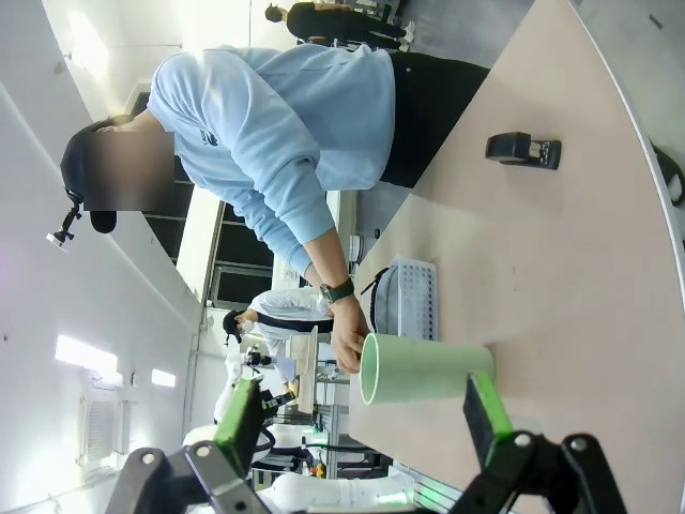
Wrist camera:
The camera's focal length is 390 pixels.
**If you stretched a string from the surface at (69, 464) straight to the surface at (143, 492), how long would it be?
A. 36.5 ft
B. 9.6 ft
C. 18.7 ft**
B. 9.6 ft

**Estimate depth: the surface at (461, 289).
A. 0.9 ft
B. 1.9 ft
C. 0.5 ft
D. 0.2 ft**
B. 1.9 ft

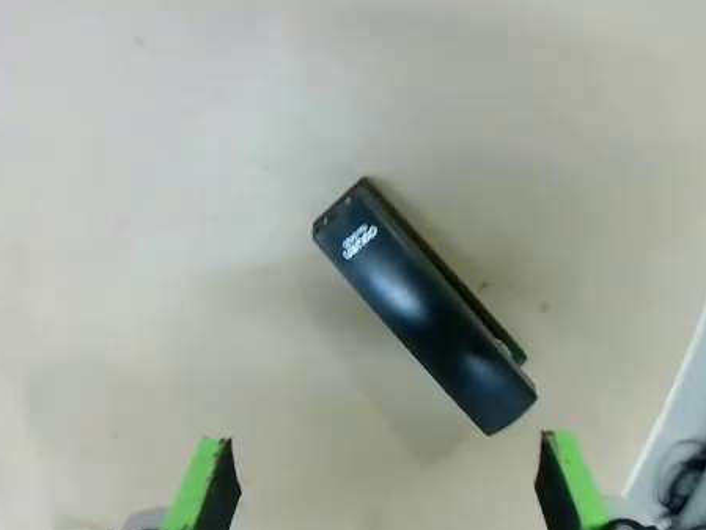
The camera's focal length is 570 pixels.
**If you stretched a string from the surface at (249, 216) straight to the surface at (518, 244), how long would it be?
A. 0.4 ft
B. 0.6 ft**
A. 0.4 ft

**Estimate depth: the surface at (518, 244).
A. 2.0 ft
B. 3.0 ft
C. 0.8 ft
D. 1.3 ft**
C. 0.8 ft

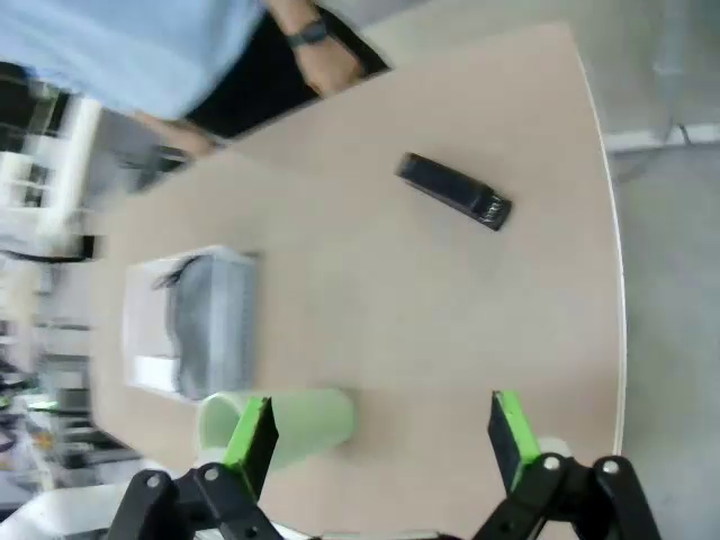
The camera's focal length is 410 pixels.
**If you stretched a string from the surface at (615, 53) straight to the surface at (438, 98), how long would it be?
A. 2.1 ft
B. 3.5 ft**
B. 3.5 ft

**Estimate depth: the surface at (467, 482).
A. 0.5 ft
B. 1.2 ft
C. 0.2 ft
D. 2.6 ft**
B. 1.2 ft

